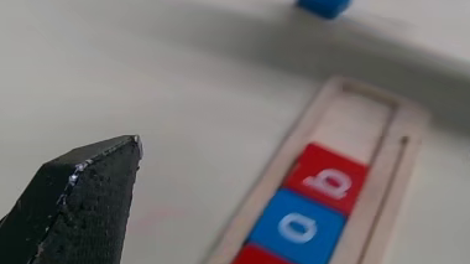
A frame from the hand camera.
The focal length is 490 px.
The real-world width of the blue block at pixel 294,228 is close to 0.031 meters.
